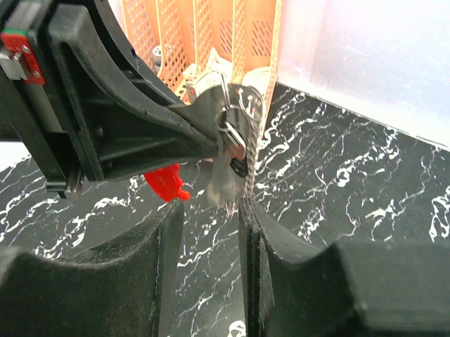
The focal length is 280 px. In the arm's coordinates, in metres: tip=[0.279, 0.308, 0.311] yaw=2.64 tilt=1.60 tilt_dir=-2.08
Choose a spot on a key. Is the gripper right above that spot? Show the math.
Key: at (237, 155)
Going straight down, the gripper lands at: (238, 325)
Offset right in the picture ≈ 0.016 m
Offset up in the picture ≈ 0.042 m
Picture right, in the arm's axes = (cos(yaw), sin(yaw)) = (cos(2.64), sin(2.64)) = (-0.877, 0.481)
Picture up, in the arm's axes = (-sin(yaw), cos(yaw)) = (-0.481, -0.877)
Move = offset right × picture right + offset up × picture up = 0.016 × (-0.877, 0.481) + 0.042 × (-0.481, -0.877) = (-0.034, -0.029) m
Goal = tip + move = (0.279, 0.308) + (-0.034, -0.029) = (0.245, 0.279) m
Length of the move = √((-0.034)² + (-0.029)²) = 0.045 m
Lined up (within 0.02 m)? 0.045 ≥ 0.02, so no
